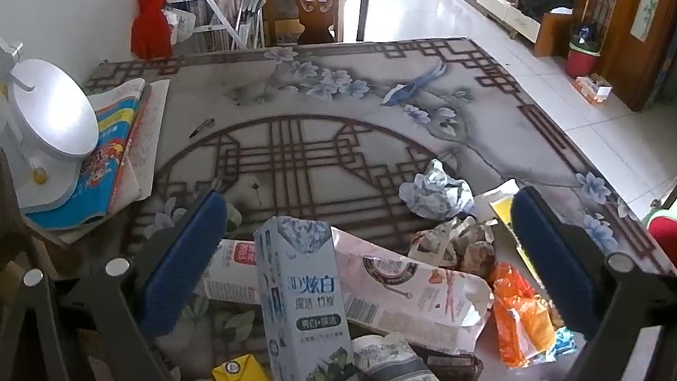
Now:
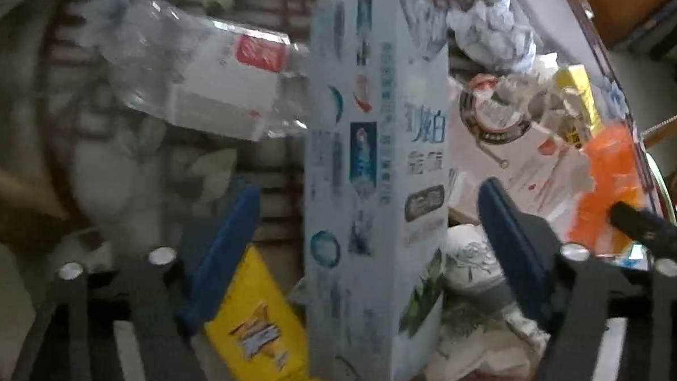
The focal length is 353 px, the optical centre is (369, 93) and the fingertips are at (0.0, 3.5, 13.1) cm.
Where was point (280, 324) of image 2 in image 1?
out of view
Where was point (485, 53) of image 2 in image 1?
[429, 212]
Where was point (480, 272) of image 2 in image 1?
[373, 362]
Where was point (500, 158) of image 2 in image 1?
[404, 292]
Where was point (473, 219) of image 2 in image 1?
[385, 332]
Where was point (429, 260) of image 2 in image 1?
[331, 353]
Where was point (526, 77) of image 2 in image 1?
[445, 226]
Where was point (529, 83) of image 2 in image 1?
[446, 230]
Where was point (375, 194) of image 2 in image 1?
[282, 319]
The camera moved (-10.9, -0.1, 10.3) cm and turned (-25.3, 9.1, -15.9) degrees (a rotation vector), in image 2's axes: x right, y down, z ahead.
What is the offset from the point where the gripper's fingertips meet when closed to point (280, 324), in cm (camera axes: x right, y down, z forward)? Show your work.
In image 1: out of view, so can't triangulate
Estimated depth ~ 11.3 cm
Right of the camera ~ -3.5 cm
Down from the camera ~ 9.0 cm
Offset = (right, down, depth) - fingertips = (-3.5, 9.0, 11.3) - (0.0, 3.5, 13.1) = (-3.5, 5.5, -1.8) cm
Between the fingers? no
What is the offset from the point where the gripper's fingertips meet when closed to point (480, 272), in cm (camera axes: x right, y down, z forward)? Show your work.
In image 1: (373, 362)
Lens distortion: too large to triangulate
Estimated depth ~ 12.4 cm
Right of the camera ~ 4.5 cm
Down from the camera ~ 7.3 cm
Offset = (right, down, depth) - fingertips = (4.5, 7.3, 12.4) - (0.0, 3.5, 13.1) = (4.5, 3.8, -0.7) cm
Between the fingers? no
